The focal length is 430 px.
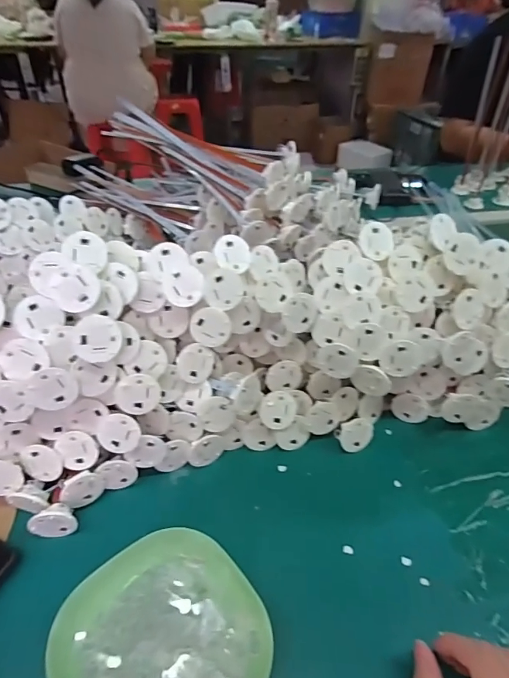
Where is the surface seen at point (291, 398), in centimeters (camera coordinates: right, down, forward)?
(3.8, 6.1, 44.0)

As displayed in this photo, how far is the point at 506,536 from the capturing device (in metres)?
0.394

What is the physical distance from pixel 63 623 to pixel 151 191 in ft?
2.212

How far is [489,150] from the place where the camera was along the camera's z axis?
3.439 ft

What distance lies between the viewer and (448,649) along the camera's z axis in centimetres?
29.5

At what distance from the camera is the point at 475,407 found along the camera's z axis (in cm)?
46.0

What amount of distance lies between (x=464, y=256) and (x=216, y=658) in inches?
15.91

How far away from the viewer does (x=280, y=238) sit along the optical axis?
56.8 cm

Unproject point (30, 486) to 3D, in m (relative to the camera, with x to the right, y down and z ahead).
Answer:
(-0.205, 0.135, 0.389)

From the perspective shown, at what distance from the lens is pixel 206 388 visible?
426mm

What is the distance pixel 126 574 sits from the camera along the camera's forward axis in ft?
1.161

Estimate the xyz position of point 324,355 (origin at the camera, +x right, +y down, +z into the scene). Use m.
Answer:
(0.067, 0.016, 0.415)

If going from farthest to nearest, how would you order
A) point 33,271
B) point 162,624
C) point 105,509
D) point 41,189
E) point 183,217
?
point 41,189, point 183,217, point 105,509, point 33,271, point 162,624

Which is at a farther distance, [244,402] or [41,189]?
[41,189]

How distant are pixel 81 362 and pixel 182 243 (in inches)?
9.72

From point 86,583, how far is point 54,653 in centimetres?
4.7

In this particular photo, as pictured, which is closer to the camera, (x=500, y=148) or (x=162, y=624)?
(x=162, y=624)

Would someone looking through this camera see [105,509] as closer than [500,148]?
Yes

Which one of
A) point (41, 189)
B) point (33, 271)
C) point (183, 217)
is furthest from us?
point (41, 189)

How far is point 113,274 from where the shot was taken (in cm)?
38.7

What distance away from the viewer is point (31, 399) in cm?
35.2

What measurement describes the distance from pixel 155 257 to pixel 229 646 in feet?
1.078

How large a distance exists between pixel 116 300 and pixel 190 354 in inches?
3.30
